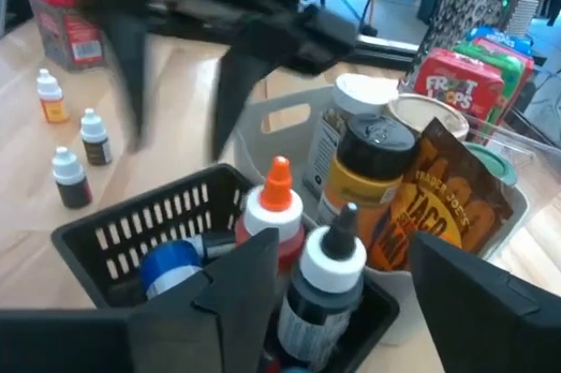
Query: Figure out whether the seasoning packet near (x=451, y=205) lies left or right of the hand.
Result: Right
Query: my fingertips and the red-capped bottle near (x=274, y=207): how far apart?
Result: 2.2 in
Query: Moving forward 1.6 in along where it's aimed, does the hand stay short of the seasoning packet near (x=451, y=205)?
Result: Yes
